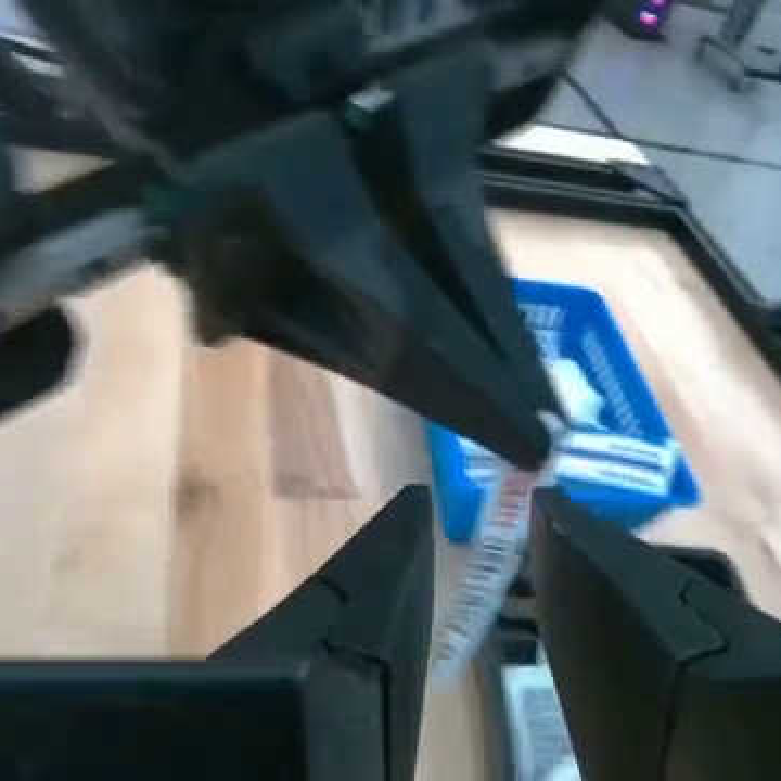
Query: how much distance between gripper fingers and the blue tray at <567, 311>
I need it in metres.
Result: approx. 0.317 metres
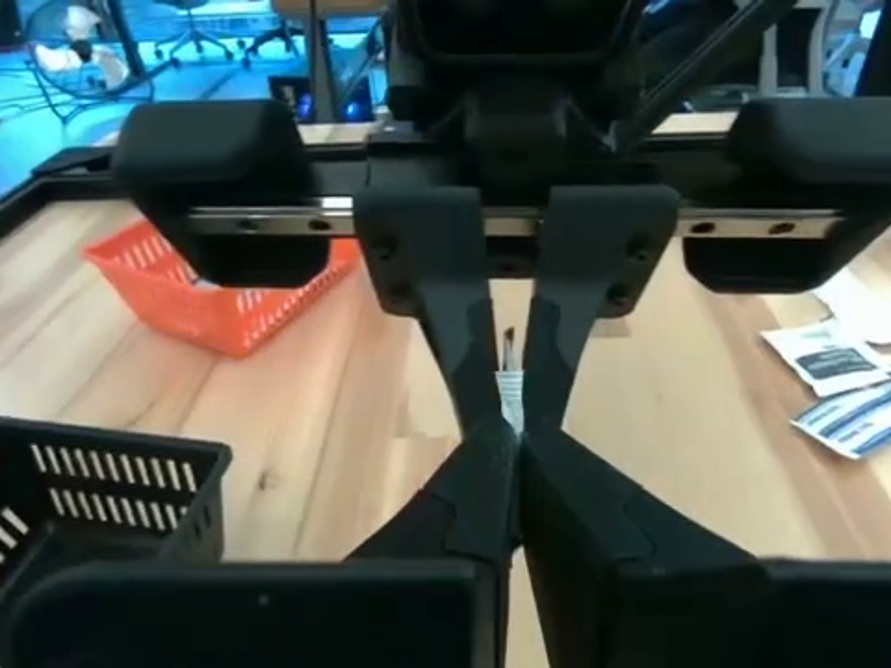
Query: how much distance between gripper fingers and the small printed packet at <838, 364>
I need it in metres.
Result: approx. 0.301 metres
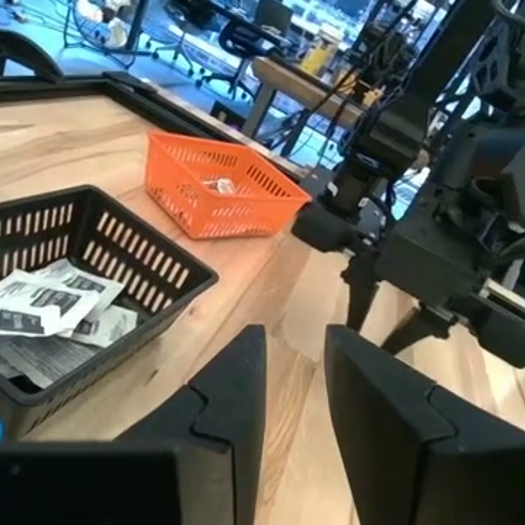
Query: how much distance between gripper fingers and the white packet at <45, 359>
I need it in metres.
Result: approx. 0.183 metres
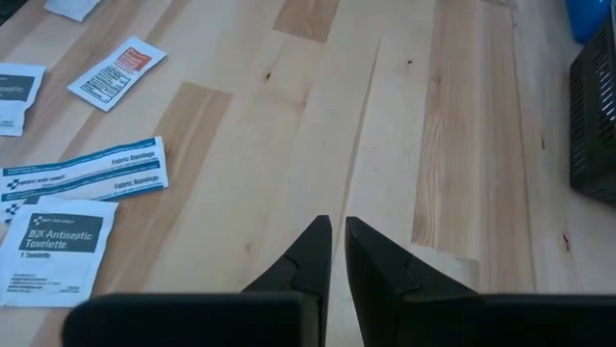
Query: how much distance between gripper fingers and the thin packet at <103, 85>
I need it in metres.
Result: approx. 0.202 metres
